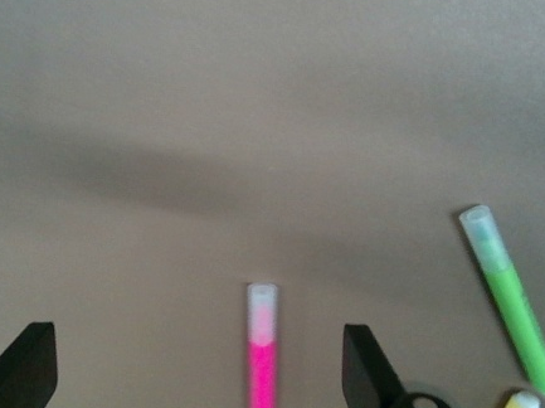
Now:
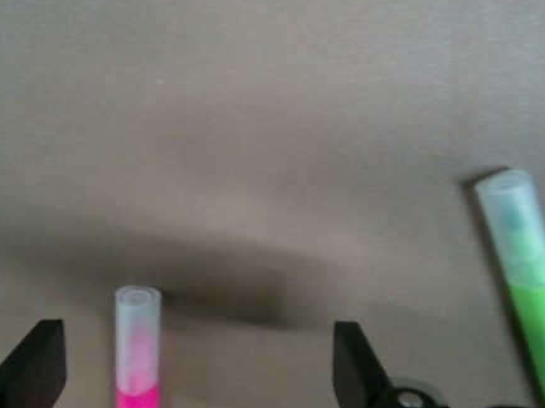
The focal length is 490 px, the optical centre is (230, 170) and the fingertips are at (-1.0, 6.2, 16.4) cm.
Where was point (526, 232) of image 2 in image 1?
[491, 241]
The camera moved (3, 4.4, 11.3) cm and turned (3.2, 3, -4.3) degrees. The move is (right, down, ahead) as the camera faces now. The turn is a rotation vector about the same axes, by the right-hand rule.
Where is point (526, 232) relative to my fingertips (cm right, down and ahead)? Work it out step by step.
Match in image 1: (491, 241)
Lens distortion: small
With the camera's turn undone = (491, 241) rotated by (-3.2, -3, 4.3) degrees = (455, 285)
Shift in x = 455 − 526 = -71 px
Pixels from centre = 455 − 230 = 225 px
Depth = (focal length × move right − pixels from centre × move ahead) / shift = (490 × 3 − 225 × 11.3) / (-71) = (1470 − 2542.5) / (-71) = -1072.5 / (-71) = 15.1 cm
Right of the camera = (x − centre x) × depth / focal length = (526 − 230) × 15.1 / 490 = 9.1 cm
Down from the camera = (y − centre y) × depth / focal length = (232 − 170) × 15.1 / 490 = 1.9 cm
From the fingertips = (right, down, depth) − fingertips = (9.1, 1.9, 15.1) − (-1.0, 6.2, 16.4) = (10.1, -4.3, -1.3) cm
Between the fingers? no
